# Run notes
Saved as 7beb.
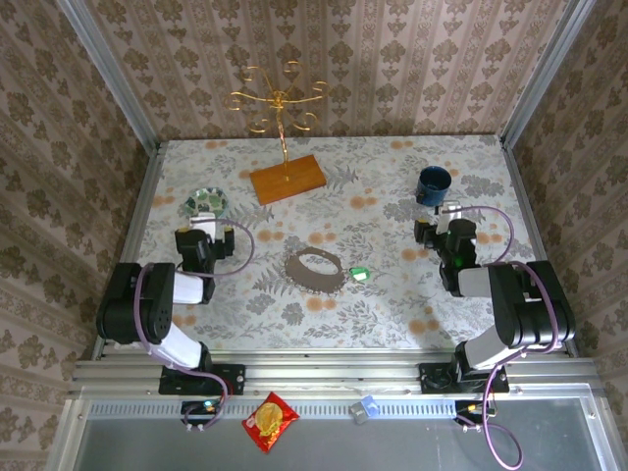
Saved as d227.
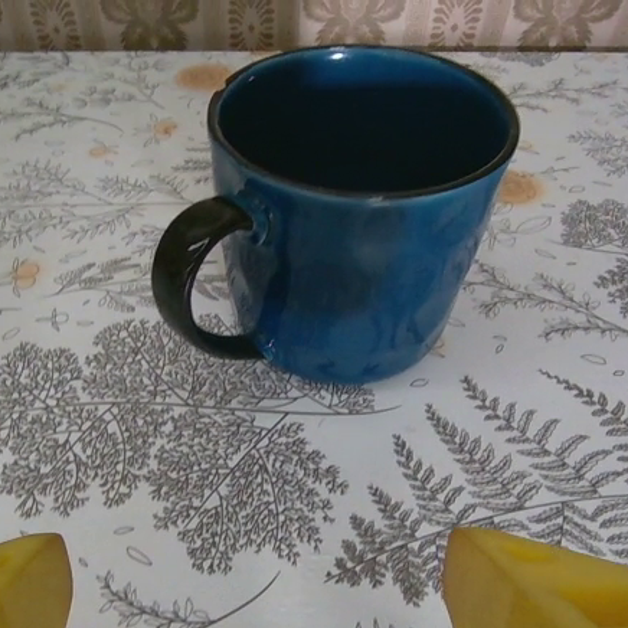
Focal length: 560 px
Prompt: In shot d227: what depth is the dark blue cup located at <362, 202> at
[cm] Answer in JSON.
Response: {"result_cm": 13.5}

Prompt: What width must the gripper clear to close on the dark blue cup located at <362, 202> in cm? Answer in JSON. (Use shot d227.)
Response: {"result_cm": 8.2}

